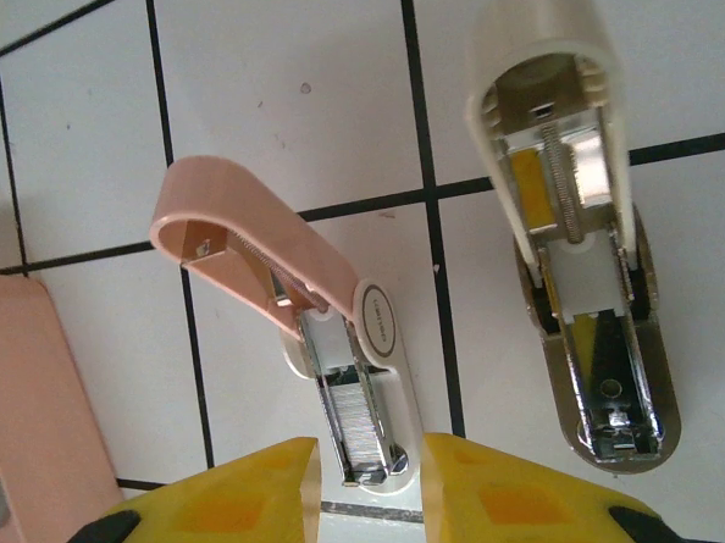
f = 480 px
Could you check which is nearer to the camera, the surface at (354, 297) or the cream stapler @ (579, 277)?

the cream stapler @ (579, 277)

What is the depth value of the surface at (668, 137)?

about 0.119 m

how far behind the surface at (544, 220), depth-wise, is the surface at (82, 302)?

about 0.109 m

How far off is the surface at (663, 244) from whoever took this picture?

about 0.121 m

